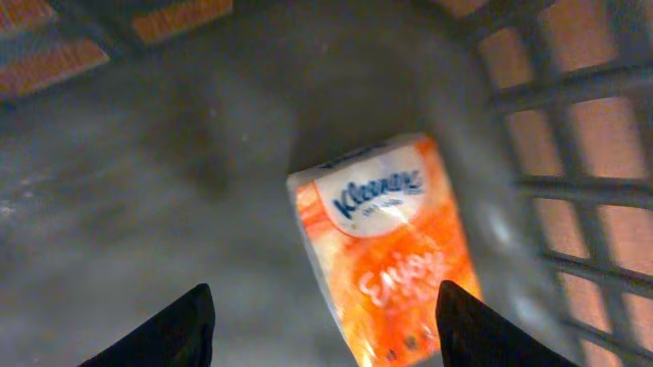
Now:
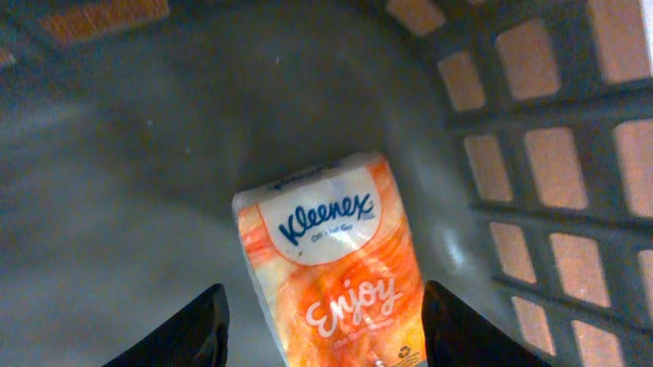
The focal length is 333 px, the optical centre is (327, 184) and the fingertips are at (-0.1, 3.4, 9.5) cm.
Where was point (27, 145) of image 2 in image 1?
[109, 136]
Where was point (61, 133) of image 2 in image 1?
[136, 125]
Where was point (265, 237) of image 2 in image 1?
[321, 211]
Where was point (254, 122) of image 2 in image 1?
[304, 108]
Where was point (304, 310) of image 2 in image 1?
[358, 279]
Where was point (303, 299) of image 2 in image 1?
[356, 269]
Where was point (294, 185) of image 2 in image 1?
[345, 163]
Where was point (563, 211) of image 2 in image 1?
[614, 182]
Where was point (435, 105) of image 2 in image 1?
[476, 85]
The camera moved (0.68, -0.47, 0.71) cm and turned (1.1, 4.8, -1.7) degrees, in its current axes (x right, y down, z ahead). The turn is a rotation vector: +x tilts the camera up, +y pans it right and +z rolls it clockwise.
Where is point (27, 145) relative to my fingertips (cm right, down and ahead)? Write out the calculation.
In image 1: (109, 136)
Lens distortion: small
Corrected for the turn = (109, 136) rotated by (-1.1, -4.8, 1.7) degrees = (69, 133)
Parallax in x = 69 − 27 = 42 px
Pixels from centre = 69 − 327 = -258 px
Depth = (focal length × move right − pixels from centre × move ahead) ÷ parallax = (333 × 0.68 − (-258) × 0.71) ÷ 42 = (226.44 − (-183.18)) ÷ 42 = 409.62 ÷ 42 = 9.8 cm
Right of the camera = (x − centre x) × depth ÷ focal length = (27 − 327) × 9.8 ÷ 333 = -8.8 cm
Down from the camera = (y − centre y) × depth ÷ focal length = (145 − 184) × 9.8 ÷ 333 = -1.1 cm
From the fingertips = (right, down, depth) − fingertips = (-8.8, -1.1, 9.8) − (-0.1, 3.4, 9.5) = (-8.7, -4.5, 0.3) cm
Between the fingers? no
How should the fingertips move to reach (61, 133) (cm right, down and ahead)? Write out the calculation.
In image 1: (136, 125)
Lens distortion: small
Corrected for the turn = (136, 125) rotated by (-1.1, -4.8, 1.7) degrees = (100, 122)
Parallax in x = 100 − 61 = 39 px
Pixels from centre = 100 − 327 = -227 px
Depth = (focal length × move right − pixels from centre × move ahead) ÷ parallax = (333 × 0.68 − (-227) × 0.71) ÷ 39 = (226.44 − (-161.17)) ÷ 39 = 387.61 ÷ 39 = 9.9 cm
Right of the camera ≈ -8.1 cm
Down from the camera ≈ -1.6 cm
From the fingertips = (right, down, depth) − fingertips = (-8.1, -1.6, 9.9) − (-0.1, 3.4, 9.5) = (-8.0, -5.0, 0.4) cm
Between the fingers? no
